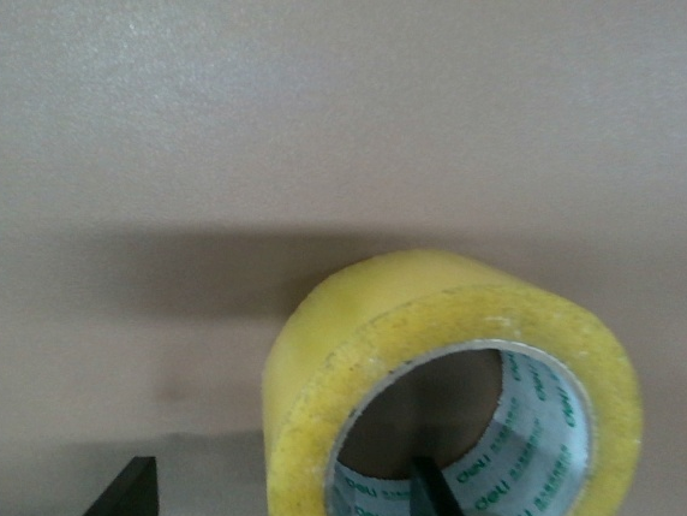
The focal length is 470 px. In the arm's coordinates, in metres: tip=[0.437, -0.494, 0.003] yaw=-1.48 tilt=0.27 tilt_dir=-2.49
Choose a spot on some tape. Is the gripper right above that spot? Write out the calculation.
Tape: pixel (418, 351)
Where the gripper would land: (284, 470)
Offset right in the picture ≈ 0.032 m
Offset up in the picture ≈ 0.060 m
Picture right, in the arm's axes = (cos(yaw), sin(yaw)) = (cos(-1.48), sin(-1.48)) = (0.091, -0.996)
Picture up, in the arm's axes = (-sin(yaw), cos(yaw)) = (0.996, 0.091)
Move = offset right × picture right + offset up × picture up = 0.032 × (0.091, -0.996) + 0.060 × (0.996, 0.091) = (0.063, -0.026) m
New position = tip + move = (0.437, -0.494) + (0.063, -0.026) = (0.500, -0.520) m
Distance to move = √(0.063² + (-0.026)²) = 0.068 m
Lined up (within 0.02 m)? 0.068 ≥ 0.02, so no
